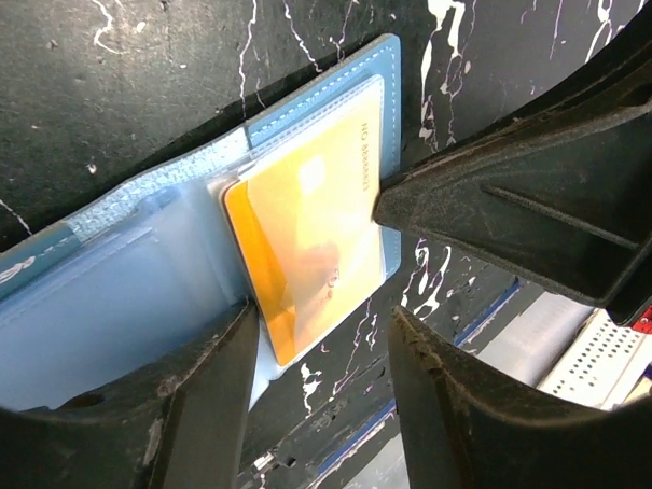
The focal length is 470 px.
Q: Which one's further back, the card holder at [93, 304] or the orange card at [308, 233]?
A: The orange card is more distant.
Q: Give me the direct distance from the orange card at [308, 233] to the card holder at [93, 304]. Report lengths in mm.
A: They're about 61 millimeters apart.
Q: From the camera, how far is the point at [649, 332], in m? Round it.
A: Approximately 0.14 meters.
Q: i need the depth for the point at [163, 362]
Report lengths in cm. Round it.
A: 9 centimeters or so.
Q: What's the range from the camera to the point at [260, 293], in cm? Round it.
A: The point at [260, 293] sits about 14 centimeters away.
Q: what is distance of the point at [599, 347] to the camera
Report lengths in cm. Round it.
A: Estimated at 77 centimeters.
